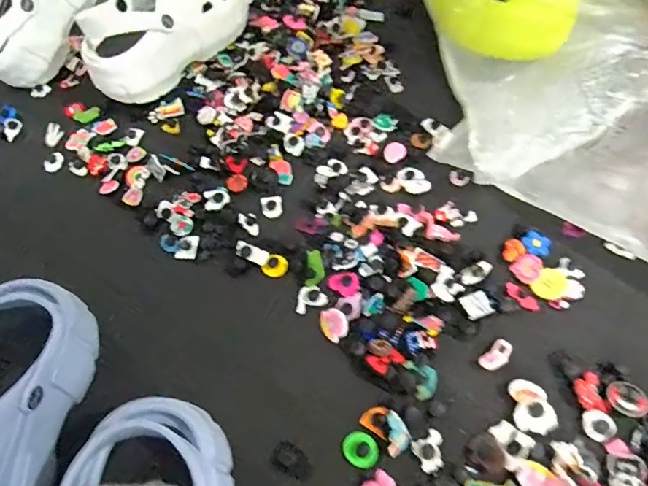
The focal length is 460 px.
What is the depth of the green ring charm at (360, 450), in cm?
35.2
